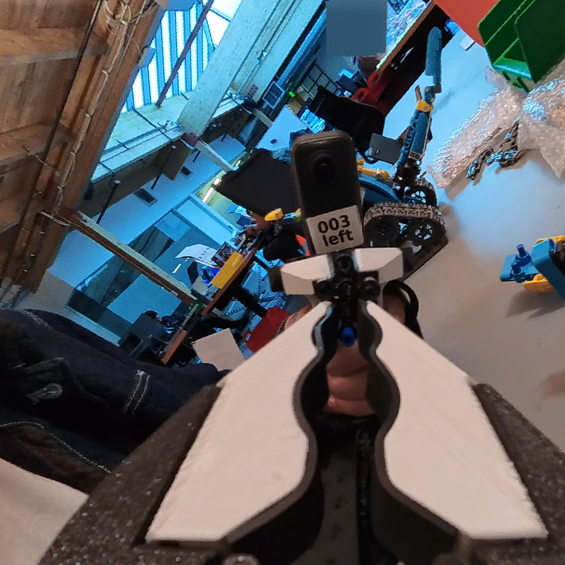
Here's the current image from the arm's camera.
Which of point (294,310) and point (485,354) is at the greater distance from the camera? point (294,310)
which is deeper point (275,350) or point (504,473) point (275,350)
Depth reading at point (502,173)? around 448 mm
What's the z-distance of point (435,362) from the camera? around 95 mm
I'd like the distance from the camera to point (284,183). around 1488 mm
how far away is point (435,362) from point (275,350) around 41 mm
